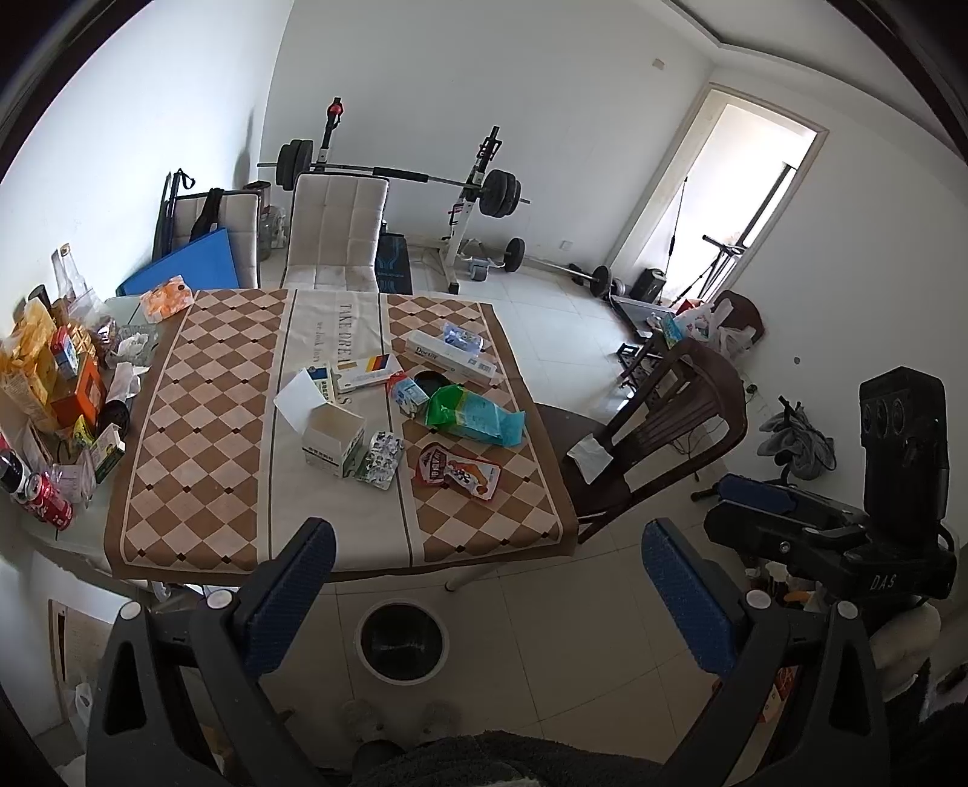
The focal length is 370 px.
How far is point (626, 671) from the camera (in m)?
1.097
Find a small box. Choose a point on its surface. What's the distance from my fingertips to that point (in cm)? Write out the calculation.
Where the fingertips would meet: pixel (487, 507), depth ≈ 13.1 cm
Small box: pixel (441, 353), depth ≈ 83.4 cm
Ahead = object depth - fingertip depth = 83.4 - 13.1 = 70.3 cm
Right of the fingertips ≈ -10.3 cm
Down from the fingertips ≈ -16.0 cm
Straight-line distance = √(ahead² + right² + down²) = √(70.3² + (-10.3)² + (-16.0)²) = 72.8 cm
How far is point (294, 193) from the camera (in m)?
1.200
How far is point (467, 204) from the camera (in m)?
2.196
